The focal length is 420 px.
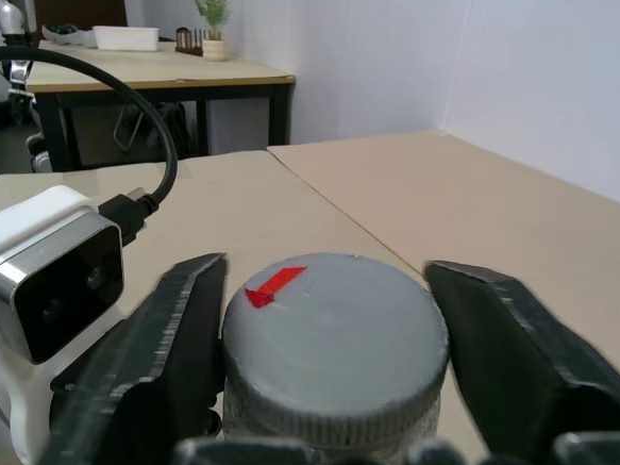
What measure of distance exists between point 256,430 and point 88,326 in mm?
90

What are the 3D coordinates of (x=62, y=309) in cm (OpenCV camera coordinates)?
(-7.5, 2.3, 12.4)

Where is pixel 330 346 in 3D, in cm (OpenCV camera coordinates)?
(0.4, 2.1, 7.8)

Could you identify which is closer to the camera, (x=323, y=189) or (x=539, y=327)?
(x=539, y=327)

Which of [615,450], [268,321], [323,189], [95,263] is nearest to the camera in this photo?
[615,450]

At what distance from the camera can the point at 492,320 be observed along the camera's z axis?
7.4 cm

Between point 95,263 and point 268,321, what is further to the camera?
point 95,263

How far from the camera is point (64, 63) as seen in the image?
176 millimetres

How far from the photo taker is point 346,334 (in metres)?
0.081

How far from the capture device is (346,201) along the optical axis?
22.48 inches

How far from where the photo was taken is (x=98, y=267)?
5.18 inches

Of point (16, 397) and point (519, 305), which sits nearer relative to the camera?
point (519, 305)

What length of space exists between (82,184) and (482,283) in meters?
0.592

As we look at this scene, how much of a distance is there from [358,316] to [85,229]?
0.091 m

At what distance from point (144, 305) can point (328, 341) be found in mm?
34

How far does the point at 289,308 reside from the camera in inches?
3.38

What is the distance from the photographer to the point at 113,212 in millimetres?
155

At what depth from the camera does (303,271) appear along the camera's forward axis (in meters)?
0.095

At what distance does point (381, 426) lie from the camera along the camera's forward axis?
0.071m

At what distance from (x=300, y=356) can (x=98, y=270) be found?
3.44 inches

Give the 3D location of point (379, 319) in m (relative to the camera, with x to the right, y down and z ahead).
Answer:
(0.014, 0.017, 0.084)

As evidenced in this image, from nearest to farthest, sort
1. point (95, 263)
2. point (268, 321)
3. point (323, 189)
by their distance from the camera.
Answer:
point (268, 321) → point (95, 263) → point (323, 189)
